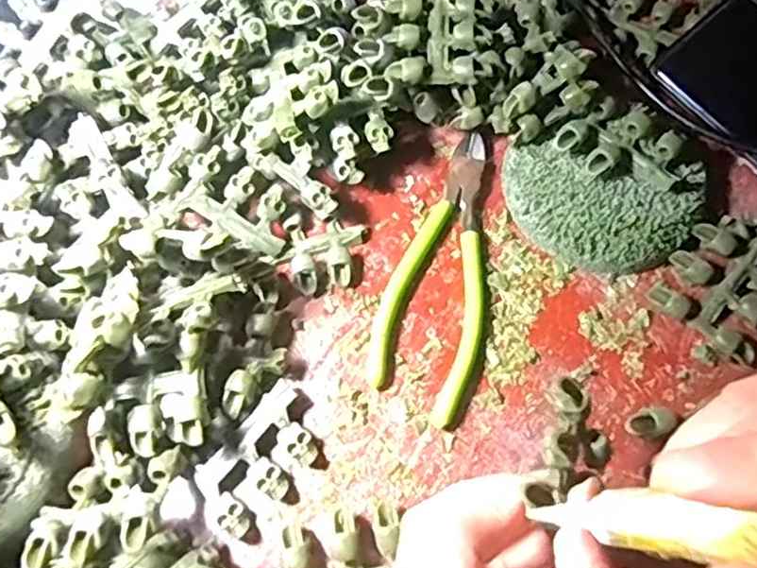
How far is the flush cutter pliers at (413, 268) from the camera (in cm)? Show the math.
Edge pixels: (480, 134), (431, 426)
True size parallel to the image plane ≈ 15.8 cm
Size in the image = sqrt((480 - 431)^2 + (426 - 134)^2) = 296 px
Focal length ≈ 660 px
Distance from the camera = focal length * true size / size in the image = 660 * 15.8 / 296 = 35.2 cm
